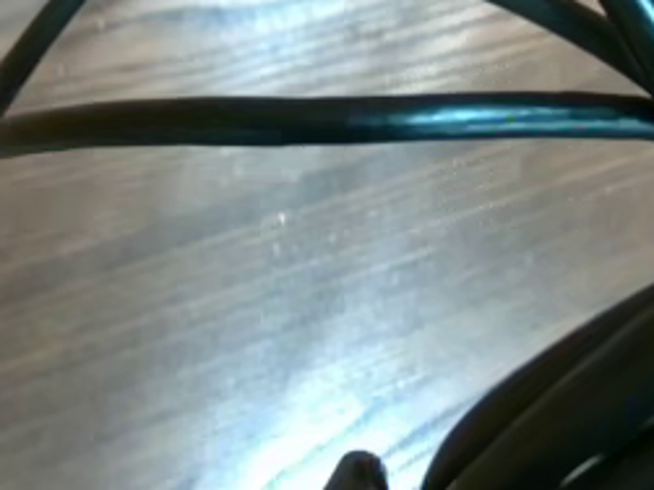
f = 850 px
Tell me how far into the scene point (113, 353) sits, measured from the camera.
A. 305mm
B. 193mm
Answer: A
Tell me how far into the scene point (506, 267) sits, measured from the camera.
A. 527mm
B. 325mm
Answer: B
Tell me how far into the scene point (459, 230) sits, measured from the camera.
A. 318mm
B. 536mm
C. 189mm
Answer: A
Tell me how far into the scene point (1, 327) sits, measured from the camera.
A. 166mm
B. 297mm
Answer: B
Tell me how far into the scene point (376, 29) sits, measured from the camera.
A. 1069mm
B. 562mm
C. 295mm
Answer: C
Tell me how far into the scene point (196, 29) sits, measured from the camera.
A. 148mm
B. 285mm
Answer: B
